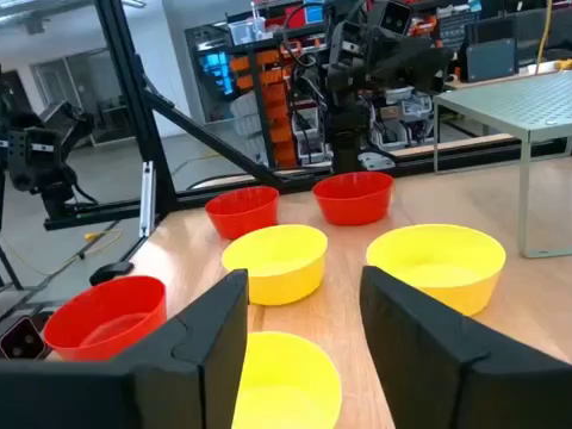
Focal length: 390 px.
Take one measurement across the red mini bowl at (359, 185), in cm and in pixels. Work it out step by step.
Actual span: about 10.1 cm
Opposite edges: (316, 198), (389, 198)
Apparent span = 389 - 316 = 73 px
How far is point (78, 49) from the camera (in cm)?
449.4
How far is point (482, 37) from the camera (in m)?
2.111
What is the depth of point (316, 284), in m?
0.415
